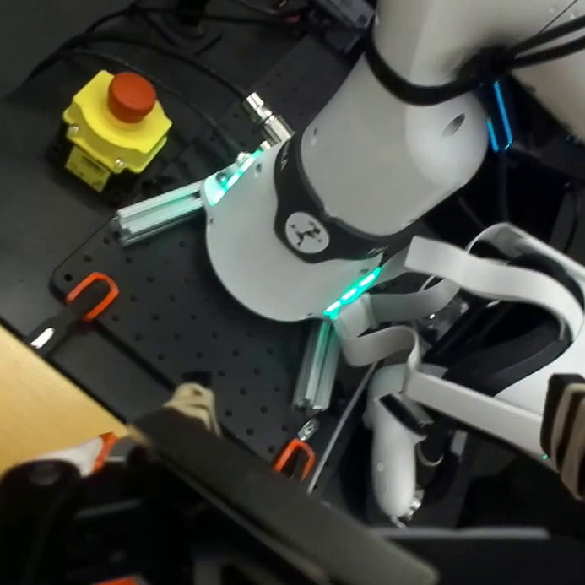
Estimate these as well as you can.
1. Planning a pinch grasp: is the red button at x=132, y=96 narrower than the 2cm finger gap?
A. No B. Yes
A. No
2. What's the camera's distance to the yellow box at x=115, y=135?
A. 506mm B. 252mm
A. 506mm
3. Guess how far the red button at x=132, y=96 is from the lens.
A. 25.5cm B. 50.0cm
B. 50.0cm
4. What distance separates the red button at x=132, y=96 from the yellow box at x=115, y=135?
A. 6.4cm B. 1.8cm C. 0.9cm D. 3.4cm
D. 3.4cm
